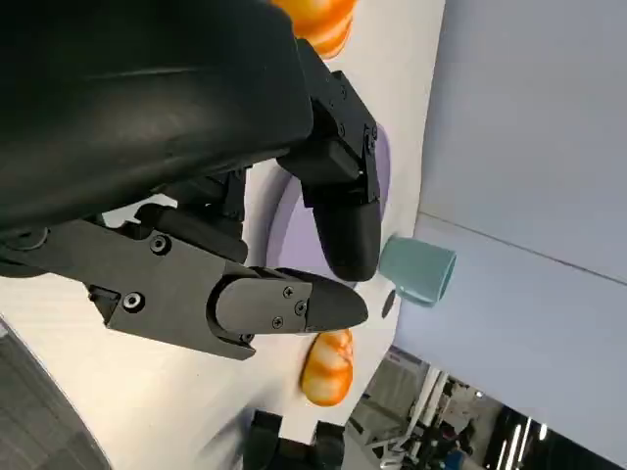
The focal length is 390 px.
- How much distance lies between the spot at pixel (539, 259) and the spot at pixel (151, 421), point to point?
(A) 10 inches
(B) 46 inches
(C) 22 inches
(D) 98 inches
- (C)
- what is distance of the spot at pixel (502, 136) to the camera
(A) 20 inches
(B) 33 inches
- (A)
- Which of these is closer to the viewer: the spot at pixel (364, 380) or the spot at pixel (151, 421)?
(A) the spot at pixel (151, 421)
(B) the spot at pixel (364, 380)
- (A)
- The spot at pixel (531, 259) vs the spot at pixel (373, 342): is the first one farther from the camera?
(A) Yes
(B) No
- (B)
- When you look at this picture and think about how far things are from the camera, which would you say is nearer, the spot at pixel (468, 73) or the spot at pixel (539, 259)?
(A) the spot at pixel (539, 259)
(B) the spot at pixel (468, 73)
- (B)
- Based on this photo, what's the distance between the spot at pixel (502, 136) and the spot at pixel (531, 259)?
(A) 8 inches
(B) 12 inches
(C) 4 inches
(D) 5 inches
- (A)
